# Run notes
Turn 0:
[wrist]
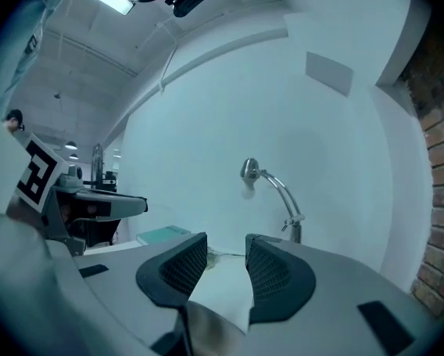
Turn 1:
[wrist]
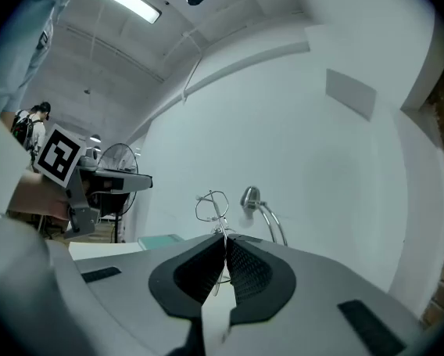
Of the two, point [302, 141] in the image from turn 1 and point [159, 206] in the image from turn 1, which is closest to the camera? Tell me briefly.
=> I'd say point [302, 141] in the image from turn 1.
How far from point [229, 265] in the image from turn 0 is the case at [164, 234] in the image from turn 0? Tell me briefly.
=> Estimated: 38.2 cm.
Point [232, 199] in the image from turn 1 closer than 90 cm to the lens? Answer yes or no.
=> Yes
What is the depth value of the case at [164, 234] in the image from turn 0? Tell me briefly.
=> Maybe 57.0 cm.
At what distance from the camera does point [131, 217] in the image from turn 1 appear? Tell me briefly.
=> Maybe 136.9 cm.
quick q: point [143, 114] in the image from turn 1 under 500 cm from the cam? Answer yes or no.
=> Yes
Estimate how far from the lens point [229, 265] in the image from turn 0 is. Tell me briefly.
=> It's roughly 40.1 cm from the lens.
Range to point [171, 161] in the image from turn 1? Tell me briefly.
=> Looks like 98.4 cm.
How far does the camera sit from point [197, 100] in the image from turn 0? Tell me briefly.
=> It's about 73.3 cm away.
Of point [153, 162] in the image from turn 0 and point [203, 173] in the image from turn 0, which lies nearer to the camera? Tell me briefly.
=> Point [203, 173] in the image from turn 0.
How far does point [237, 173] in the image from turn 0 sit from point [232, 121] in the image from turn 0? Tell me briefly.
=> They're about 28.0 cm apart.
